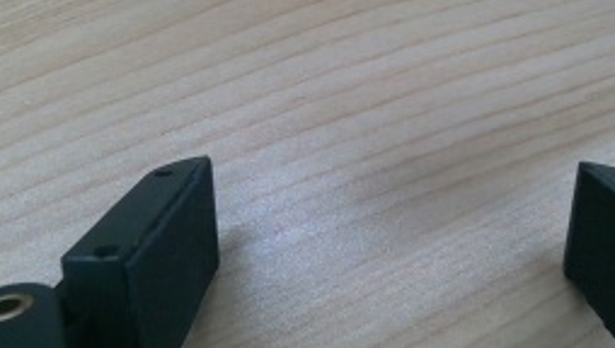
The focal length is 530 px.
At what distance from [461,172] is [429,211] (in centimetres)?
1.2

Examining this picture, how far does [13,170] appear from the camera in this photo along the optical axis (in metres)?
0.12

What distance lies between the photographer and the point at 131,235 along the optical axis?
69mm

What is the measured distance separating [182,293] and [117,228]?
0.049 feet

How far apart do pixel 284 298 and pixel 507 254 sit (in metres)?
0.05

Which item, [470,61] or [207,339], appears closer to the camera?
[207,339]

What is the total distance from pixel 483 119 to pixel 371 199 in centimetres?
3.4

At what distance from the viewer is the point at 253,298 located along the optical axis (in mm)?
108

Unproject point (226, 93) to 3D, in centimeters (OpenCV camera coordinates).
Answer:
(-2.0, -2.0, 13.0)

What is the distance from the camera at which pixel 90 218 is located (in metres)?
0.12

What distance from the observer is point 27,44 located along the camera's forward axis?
5.48 inches

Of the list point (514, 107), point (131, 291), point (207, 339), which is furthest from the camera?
point (514, 107)

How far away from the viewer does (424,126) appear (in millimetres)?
123

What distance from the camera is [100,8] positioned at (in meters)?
0.14

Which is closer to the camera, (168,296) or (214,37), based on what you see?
(168,296)

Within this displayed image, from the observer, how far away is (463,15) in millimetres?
138

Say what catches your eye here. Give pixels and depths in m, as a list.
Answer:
- desk [71,18]: 0.143 m

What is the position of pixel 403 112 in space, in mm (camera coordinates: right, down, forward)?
(23, -15, 125)
